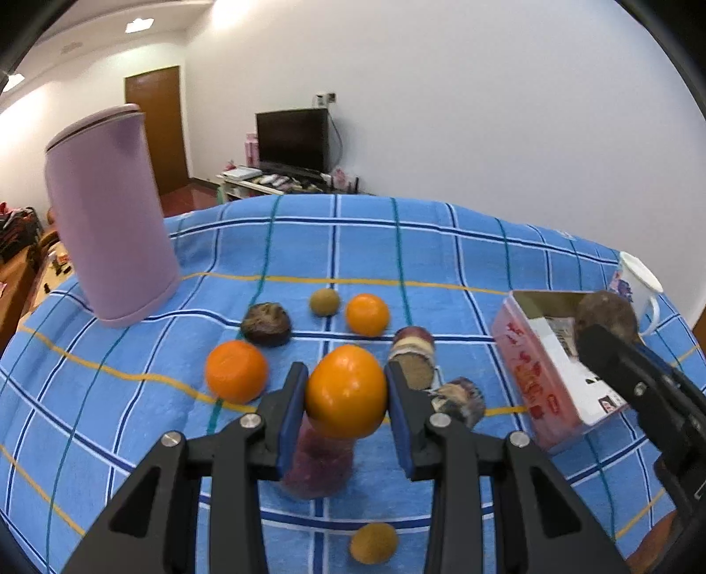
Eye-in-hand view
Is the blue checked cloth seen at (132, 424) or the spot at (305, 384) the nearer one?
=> the spot at (305, 384)
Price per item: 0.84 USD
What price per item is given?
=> 0.84 USD
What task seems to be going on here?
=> A gripper seems to be picking up a round orange item from a table.
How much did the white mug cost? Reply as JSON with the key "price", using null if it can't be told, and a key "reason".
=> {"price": null, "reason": "The photo does not show what the mug cost."}
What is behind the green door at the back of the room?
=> The door is brown, not green.
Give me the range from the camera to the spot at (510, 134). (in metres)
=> around 0.881 meters
